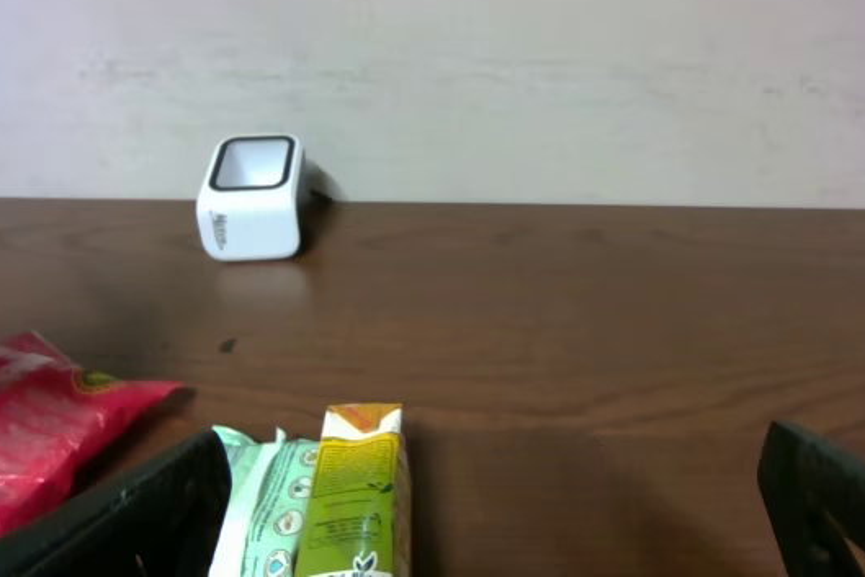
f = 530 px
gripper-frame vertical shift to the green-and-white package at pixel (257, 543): down 4.8 in
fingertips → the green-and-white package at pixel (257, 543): 6.9 in
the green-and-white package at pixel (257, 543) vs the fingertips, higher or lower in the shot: lower
